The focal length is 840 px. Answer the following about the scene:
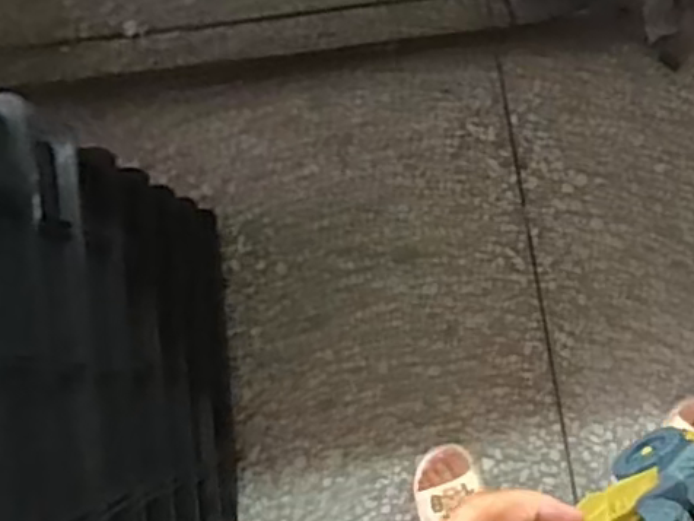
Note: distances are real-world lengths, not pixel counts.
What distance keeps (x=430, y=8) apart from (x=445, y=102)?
141 millimetres

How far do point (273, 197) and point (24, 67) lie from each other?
37.4 centimetres

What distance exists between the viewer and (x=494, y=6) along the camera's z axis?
1.28 meters

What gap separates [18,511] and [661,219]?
0.92 meters

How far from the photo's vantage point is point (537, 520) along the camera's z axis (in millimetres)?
347

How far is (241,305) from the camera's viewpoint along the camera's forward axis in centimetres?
128.2

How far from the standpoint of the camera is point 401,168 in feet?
4.14

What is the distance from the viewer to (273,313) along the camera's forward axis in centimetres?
128.0

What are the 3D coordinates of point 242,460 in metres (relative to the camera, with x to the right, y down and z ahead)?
(-0.135, 0.286, 1.253)

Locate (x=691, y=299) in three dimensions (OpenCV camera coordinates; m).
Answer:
(0.526, 0.058, 1.198)

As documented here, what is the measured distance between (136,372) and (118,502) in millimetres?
130

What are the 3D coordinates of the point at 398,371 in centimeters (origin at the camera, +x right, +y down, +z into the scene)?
(8.2, 16.3, 124.2)

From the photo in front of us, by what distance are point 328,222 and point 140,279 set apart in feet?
1.30

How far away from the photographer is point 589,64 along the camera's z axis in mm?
1252

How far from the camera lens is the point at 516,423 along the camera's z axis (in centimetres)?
121.1

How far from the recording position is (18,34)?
1.37 meters

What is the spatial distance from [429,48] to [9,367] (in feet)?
2.67

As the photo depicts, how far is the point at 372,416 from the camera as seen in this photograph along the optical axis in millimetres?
1237
